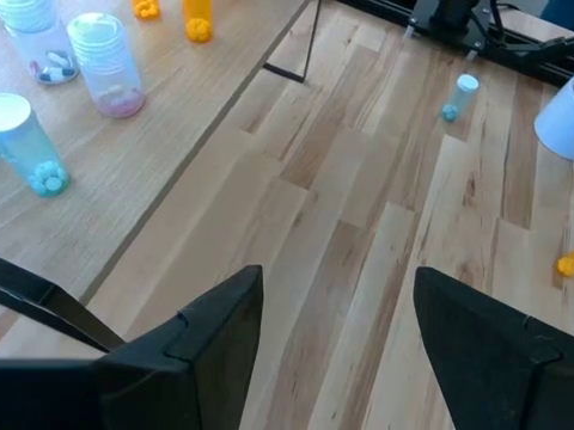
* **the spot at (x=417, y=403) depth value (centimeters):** 34.7
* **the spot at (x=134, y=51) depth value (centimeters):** 32.2
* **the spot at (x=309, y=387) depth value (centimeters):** 34.6
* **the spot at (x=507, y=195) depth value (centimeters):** 47.8
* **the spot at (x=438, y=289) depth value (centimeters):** 8.8
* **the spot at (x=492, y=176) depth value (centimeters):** 49.1
